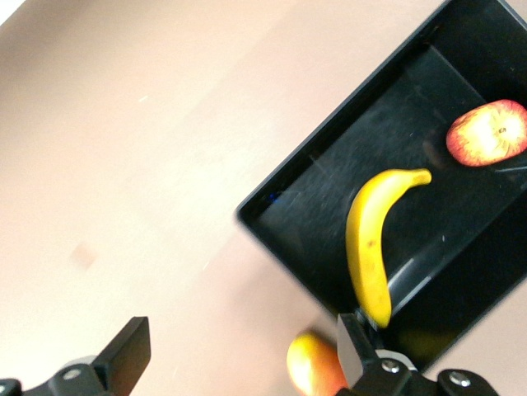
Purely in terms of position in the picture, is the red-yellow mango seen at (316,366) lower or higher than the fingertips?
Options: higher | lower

lower

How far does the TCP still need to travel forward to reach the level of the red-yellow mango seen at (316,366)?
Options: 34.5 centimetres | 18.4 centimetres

18.4 centimetres

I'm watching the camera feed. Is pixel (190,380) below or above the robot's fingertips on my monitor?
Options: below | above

below

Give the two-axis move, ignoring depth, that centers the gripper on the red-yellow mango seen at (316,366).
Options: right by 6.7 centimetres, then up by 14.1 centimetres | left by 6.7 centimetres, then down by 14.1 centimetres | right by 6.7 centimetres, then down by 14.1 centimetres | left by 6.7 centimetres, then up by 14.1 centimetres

right by 6.7 centimetres, then down by 14.1 centimetres

